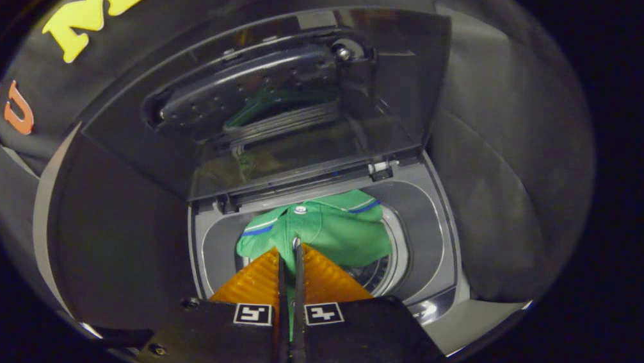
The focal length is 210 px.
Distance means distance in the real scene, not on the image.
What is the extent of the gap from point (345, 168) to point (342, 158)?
0.90 inches

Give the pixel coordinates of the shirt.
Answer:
(326, 231)

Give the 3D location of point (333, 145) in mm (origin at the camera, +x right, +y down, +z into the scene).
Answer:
(14, -47, 231)

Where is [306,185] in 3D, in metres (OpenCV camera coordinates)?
(-0.021, 0.007, 0.283)

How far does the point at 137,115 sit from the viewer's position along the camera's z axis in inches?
5.00

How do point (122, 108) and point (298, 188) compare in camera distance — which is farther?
point (298, 188)

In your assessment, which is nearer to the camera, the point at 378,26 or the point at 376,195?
the point at 378,26

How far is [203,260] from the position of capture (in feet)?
0.845

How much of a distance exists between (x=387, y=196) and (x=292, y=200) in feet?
0.436

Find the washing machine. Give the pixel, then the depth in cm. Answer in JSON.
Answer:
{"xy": [428, 221], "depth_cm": 23.6}

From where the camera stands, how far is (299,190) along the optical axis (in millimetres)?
284

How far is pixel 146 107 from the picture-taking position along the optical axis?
0.124m

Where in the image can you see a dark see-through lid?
[287, 106]

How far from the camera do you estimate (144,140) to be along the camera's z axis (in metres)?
0.154

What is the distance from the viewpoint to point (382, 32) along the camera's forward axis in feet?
0.381

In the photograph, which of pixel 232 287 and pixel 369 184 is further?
pixel 369 184

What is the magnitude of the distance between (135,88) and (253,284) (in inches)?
7.79

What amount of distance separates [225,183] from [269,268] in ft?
0.592

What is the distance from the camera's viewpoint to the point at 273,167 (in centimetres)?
24.3

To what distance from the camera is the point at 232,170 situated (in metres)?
0.232
